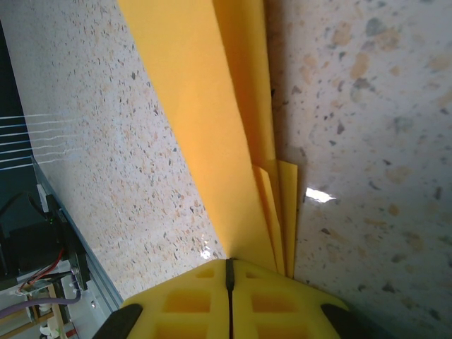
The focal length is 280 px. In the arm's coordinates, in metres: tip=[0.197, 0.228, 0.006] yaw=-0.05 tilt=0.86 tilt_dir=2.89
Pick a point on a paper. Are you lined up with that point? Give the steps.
Paper: at (205, 127)
Spot straight below the gripper: (240, 269)
Gap right in the picture ≈ -0.004 m
Gap up in the picture ≈ 0.049 m
Picture right, in the arm's axes = (cos(yaw), sin(yaw)) = (cos(-0.05), sin(-0.05)) = (0.999, -0.050)
Picture up, in the arm's axes = (-sin(yaw), cos(yaw)) = (0.050, 0.999)
Move = gap right × picture right + gap up × picture up = -0.004 × (0.999, -0.050) + 0.049 × (0.050, 0.999) = (-0.002, 0.049) m
Target = tip + move = (0.197, 0.228) + (-0.002, 0.049) = (0.195, 0.277) m
Length of the move = √((-0.002)² + 0.049²) = 0.049 m
Lined up (within 0.02 m)? 0.049 ≥ 0.02, so no
